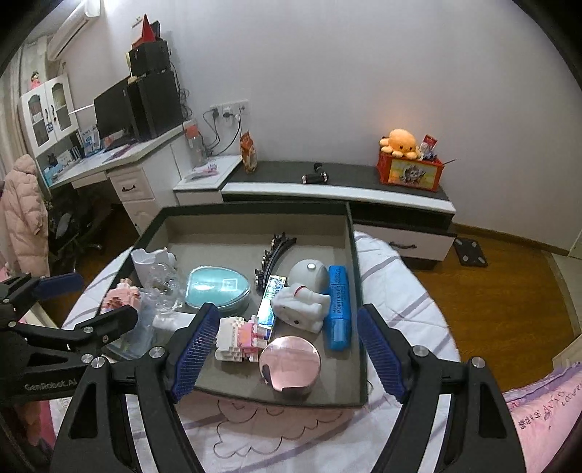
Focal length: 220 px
Comparing the hair clip seen at [273, 251] and the blue highlighter seen at [338, 306], the smaller distance from the camera belongs to the blue highlighter.
Comparing the spot at [352, 155] and the rose-gold round tin seen at [291, 364], the smaller distance from the camera belongs to the rose-gold round tin seen at [291, 364].
Comparing the low cabinet seen at [334, 182] and the spot at [164, 356], the smaller distance from the camera belongs to the spot at [164, 356].
